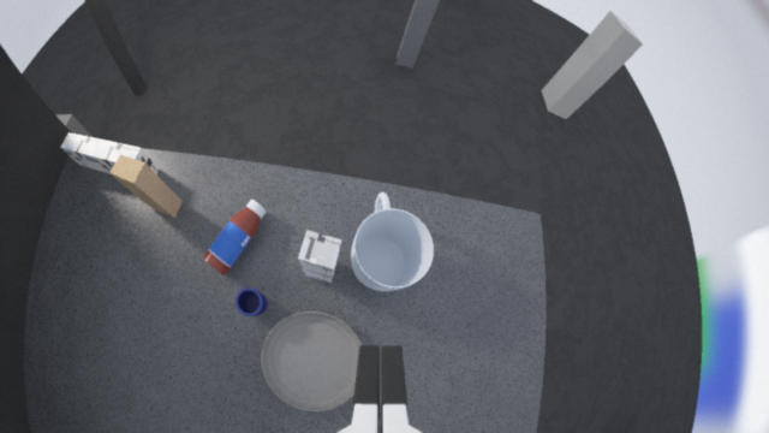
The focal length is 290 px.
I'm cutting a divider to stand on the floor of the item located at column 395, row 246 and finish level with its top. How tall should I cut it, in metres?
approximately 0.100 m

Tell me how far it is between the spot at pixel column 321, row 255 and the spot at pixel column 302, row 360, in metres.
approximately 0.181 m

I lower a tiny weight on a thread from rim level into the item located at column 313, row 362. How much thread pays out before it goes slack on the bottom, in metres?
approximately 0.014 m

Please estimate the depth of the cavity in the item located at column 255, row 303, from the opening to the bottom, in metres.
approximately 0.039 m

